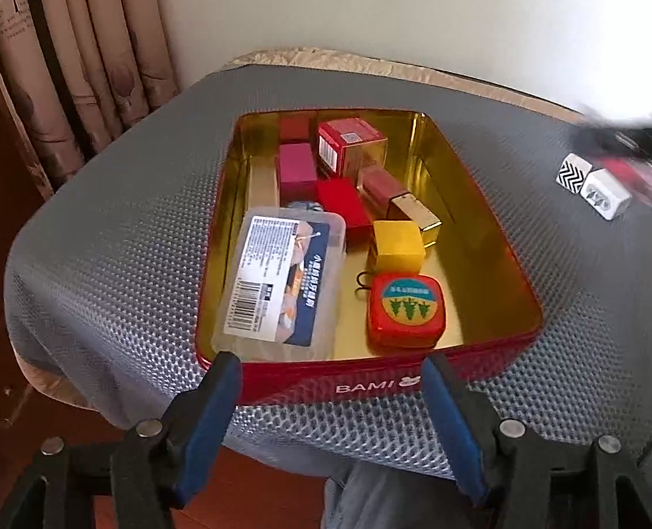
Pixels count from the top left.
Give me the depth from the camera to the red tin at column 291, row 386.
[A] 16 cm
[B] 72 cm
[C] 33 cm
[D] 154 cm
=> A
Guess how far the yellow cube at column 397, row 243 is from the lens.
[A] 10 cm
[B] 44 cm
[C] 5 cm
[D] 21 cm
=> D
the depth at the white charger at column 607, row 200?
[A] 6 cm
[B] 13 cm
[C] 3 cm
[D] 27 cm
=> D
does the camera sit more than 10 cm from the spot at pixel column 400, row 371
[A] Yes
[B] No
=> A
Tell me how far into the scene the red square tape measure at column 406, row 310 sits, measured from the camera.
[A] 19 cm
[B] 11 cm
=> A
